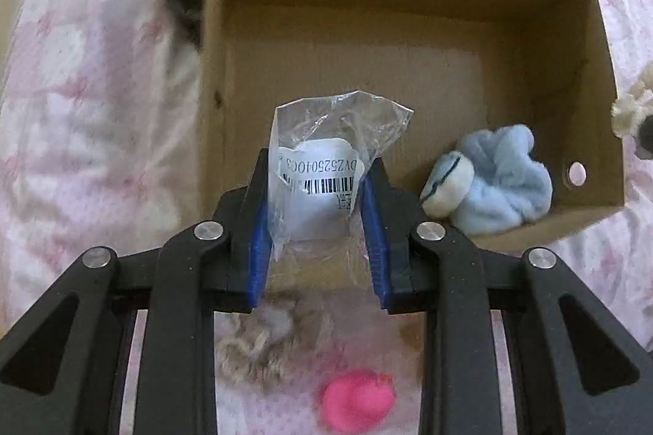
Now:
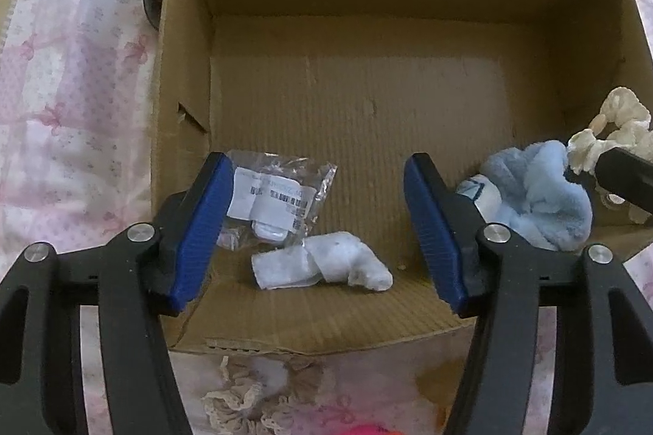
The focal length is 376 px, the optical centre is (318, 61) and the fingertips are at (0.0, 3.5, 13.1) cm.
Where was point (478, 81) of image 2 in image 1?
[459, 70]
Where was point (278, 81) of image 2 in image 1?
[286, 63]
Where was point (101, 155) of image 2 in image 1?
[121, 125]
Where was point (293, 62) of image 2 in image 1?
[299, 47]
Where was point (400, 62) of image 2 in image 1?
[392, 51]
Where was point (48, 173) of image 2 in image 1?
[70, 143]
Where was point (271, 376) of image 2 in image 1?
[277, 323]
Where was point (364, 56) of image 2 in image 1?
[361, 44]
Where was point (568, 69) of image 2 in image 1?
[538, 64]
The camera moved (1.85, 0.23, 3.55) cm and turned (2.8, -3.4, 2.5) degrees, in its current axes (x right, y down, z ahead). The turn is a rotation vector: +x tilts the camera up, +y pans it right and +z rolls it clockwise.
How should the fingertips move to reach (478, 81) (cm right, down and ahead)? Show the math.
Match in image 1: (459, 70)
Lens distortion: small
With the camera's turn undone = (459, 70) rotated by (-2.8, 3.4, -2.5) degrees = (486, 82)
Shift in x = 486 - 478 = 8 px, too small to triangulate
Estimated depth ≈ 25.6 cm
Right of the camera ≈ 11.7 cm
Down from the camera ≈ 1.5 cm
Offset = (right, down, depth) - fingertips = (11.7, 1.5, 25.6) - (0.0, 3.5, 13.1) = (11.7, -2.0, 12.5) cm
Would closing now pinch that exact spot? no
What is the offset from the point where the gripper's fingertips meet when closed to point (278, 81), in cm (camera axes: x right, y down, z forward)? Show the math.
Match in image 1: (286, 63)
Lens distortion: small
With the camera's turn undone = (286, 63) rotated by (-2.8, 3.4, -2.5) degrees = (309, 82)
Shift in x = 309 - 278 = 31 px
Pixels from centre = 309 - 318 = -9 px
Depth = (focal length * move right - pixels from centre * move ahead) / shift = (376 * 1.85 - (-9) * 3.55) / 31 = (695.6 - (-31.95)) / 31 = 727.55 / 31 = 23.5 cm
Right of the camera = (x - centre x) * depth / focal length = (278 - 318) * 23.5 / 376 = -2.5 cm
Down from the camera = (y - centre y) * depth / focal length = (81 - 61) * 23.5 / 376 = 1.2 cm
Offset = (right, down, depth) - fingertips = (-2.5, 1.2, 23.5) - (0.0, 3.5, 13.1) = (-2.5, -2.3, 10.4) cm
Would closing now pinch that exact spot? no
